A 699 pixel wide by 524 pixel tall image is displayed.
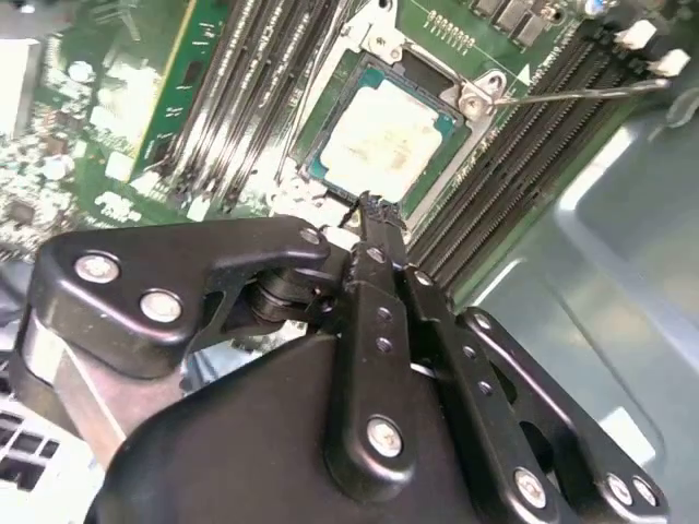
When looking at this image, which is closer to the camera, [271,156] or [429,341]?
[429,341]

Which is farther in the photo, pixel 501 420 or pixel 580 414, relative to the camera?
pixel 580 414

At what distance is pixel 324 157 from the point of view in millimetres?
189

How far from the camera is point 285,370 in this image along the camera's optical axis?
0.241 feet

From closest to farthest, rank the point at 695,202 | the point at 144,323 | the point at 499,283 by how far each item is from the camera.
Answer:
the point at 144,323 < the point at 695,202 < the point at 499,283

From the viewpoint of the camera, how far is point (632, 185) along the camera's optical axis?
181 mm

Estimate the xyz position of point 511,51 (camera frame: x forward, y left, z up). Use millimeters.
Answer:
(175, -67, 85)

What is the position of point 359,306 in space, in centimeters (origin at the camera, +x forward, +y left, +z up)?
(9.0, -0.3, -1.0)

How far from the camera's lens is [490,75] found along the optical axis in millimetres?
179

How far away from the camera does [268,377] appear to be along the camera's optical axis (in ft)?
0.231

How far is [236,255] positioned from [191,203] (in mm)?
112

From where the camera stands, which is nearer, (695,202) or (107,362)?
(107,362)

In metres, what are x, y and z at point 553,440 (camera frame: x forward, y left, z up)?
(0.098, -0.047, -0.041)

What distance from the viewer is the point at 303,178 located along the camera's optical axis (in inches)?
7.69

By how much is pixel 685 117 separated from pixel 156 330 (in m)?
0.204

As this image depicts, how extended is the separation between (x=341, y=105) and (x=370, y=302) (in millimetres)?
113

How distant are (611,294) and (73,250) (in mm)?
175

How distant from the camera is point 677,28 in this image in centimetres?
17.4

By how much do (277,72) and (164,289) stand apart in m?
0.131

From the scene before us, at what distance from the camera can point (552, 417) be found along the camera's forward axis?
9.9cm

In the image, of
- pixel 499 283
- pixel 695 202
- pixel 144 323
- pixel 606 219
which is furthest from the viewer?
pixel 499 283

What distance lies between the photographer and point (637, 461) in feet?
0.434

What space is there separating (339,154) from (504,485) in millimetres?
149
